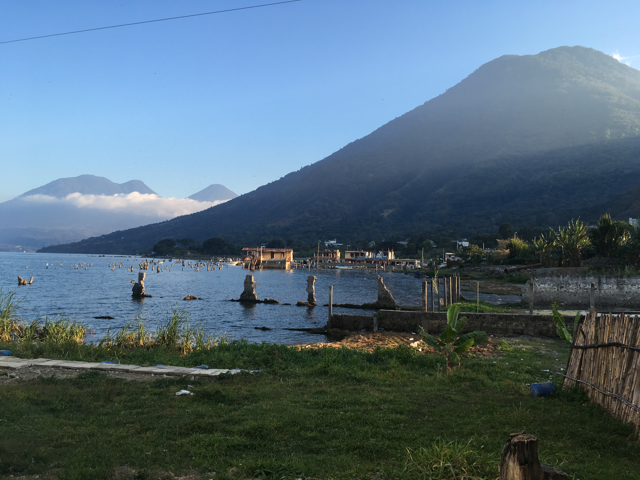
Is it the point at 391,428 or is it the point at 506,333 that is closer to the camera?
the point at 391,428

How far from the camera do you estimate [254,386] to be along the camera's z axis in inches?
333

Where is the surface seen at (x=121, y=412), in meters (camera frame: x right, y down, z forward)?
(-3.06, 2.67, 6.77)

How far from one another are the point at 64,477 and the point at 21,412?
2.71m

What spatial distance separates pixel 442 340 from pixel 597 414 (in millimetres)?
4231

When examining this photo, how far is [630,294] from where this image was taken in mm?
22328

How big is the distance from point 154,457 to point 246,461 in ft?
3.64

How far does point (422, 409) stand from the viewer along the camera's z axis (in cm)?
696

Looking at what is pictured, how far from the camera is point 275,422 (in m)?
6.21

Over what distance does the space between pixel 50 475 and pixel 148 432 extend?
4.44 ft

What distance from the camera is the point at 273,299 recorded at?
42.0 meters

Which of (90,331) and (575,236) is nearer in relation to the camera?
(90,331)

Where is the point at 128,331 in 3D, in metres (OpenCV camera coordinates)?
(-9.52, 4.55, 21.70)

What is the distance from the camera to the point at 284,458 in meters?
5.05

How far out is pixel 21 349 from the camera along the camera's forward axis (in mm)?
12305

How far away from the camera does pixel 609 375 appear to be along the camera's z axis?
6.64 metres

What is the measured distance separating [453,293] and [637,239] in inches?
585

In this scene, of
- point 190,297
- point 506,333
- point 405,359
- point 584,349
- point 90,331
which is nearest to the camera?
point 584,349

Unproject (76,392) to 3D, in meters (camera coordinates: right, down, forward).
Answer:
(-4.31, 2.69, 7.75)

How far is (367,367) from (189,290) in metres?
49.3

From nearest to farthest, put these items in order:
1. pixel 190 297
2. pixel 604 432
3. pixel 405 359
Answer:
pixel 604 432
pixel 405 359
pixel 190 297

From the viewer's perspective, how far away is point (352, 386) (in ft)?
28.0

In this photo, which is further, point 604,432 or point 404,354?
point 404,354
